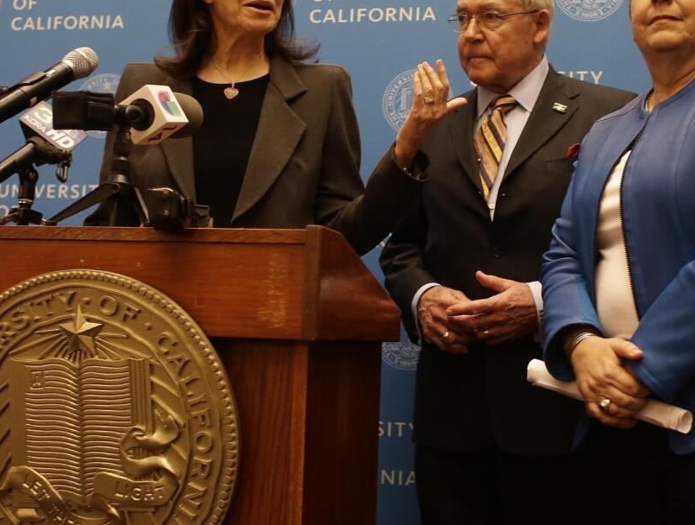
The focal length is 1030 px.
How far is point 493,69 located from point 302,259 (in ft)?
3.42

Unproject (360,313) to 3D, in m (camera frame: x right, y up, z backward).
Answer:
(0.02, -0.08, -1.64)

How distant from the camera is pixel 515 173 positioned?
2.23 m

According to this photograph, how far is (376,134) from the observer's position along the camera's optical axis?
9.75 feet

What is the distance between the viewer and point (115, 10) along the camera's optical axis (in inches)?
125

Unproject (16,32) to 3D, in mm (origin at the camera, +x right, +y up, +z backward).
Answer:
(-1023, 712, -3236)

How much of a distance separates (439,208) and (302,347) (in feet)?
3.07

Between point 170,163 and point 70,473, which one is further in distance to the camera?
point 170,163

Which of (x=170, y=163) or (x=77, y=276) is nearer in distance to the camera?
(x=77, y=276)

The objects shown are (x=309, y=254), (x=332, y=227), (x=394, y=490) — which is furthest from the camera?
(x=394, y=490)

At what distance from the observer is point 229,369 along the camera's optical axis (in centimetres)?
149

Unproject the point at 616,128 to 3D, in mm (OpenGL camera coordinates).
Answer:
(508, 253, -1928)

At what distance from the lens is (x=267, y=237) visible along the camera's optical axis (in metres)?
1.47

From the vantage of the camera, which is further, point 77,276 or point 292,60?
point 292,60

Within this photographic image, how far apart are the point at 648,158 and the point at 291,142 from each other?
2.49 ft

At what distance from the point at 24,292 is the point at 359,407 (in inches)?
22.3

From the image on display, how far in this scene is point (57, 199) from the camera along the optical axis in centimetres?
320

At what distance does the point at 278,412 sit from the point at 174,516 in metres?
0.20

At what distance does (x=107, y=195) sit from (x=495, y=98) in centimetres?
108

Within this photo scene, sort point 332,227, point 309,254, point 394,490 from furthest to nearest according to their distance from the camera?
1. point 394,490
2. point 332,227
3. point 309,254

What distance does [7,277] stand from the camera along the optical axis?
5.23 ft

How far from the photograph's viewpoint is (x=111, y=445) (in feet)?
4.89

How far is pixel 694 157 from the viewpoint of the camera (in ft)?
5.61
